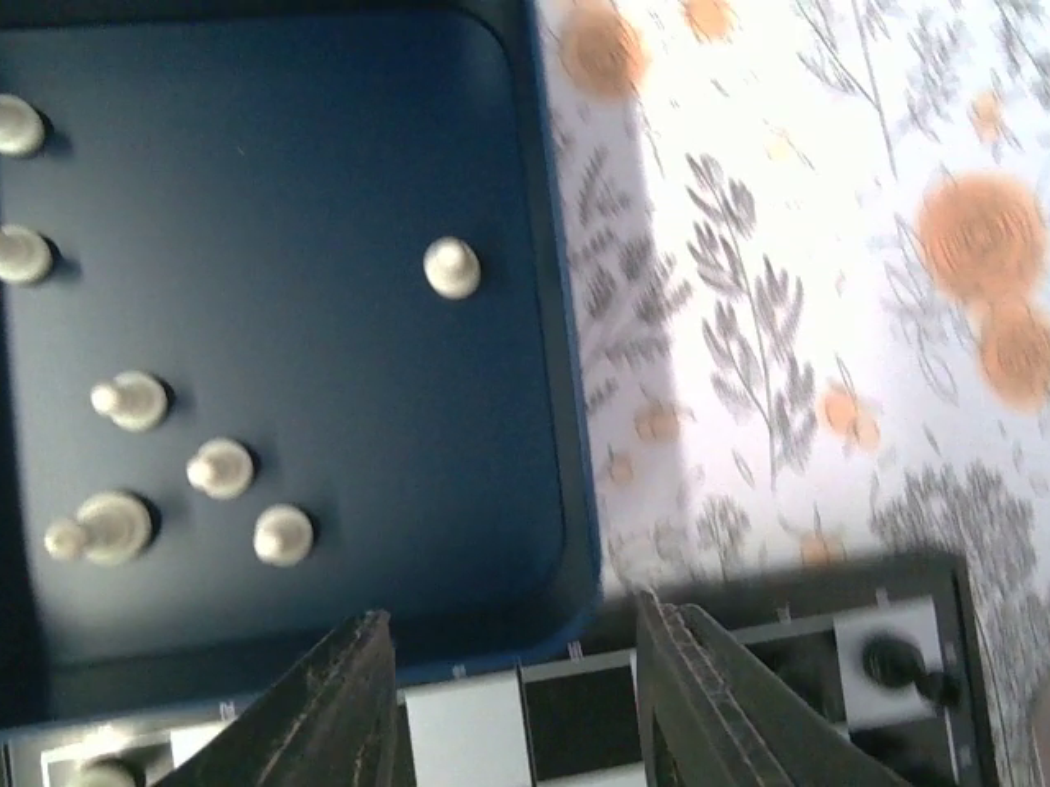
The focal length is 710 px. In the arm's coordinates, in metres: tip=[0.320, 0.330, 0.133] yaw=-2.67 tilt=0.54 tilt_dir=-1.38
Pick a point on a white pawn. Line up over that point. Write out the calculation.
White pawn: pixel (9, 122)
Going straight down, the gripper lands at: (473, 540)
Error right in the picture ≈ -0.129 m
Error up in the picture ≈ 0.119 m
Picture right, in the arm's axes = (cos(yaw), sin(yaw)) = (cos(-2.67), sin(-2.67)) = (-0.891, -0.454)
Picture up, in the arm's axes = (-sin(yaw), cos(yaw)) = (0.454, -0.891)
Move = error right × picture right + error up × picture up = -0.129 × (-0.891, -0.454) + 0.119 × (0.454, -0.891) = (0.169, -0.047) m
New position = tip + move = (0.320, 0.330) + (0.169, -0.047) = (0.489, 0.283) m
Length of the move = √(0.169² + (-0.047)²) = 0.175 m
Lined up already (within 0.02 m)? 0.175 ≥ 0.02, so no
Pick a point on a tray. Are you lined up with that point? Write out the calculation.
Tray: pixel (289, 138)
Going straight down, the gripper lands at: (473, 540)
Error right in the picture ≈ -0.055 m
Error up in the picture ≈ 0.121 m
Picture right, in the arm's axes = (cos(yaw), sin(yaw)) = (cos(-2.67), sin(-2.67)) = (-0.891, -0.454)
Picture up, in the arm's axes = (-sin(yaw), cos(yaw)) = (0.454, -0.891)
Move = error right × picture right + error up × picture up = -0.055 × (-0.891, -0.454) + 0.121 × (0.454, -0.891) = (0.104, -0.083) m
New position = tip + move = (0.320, 0.330) + (0.104, -0.083) = (0.424, 0.247) m
Length of the move = √(0.104² + (-0.083)²) = 0.133 m
Lined up (within 0.02 m)? 0.133 ≥ 0.02, so no
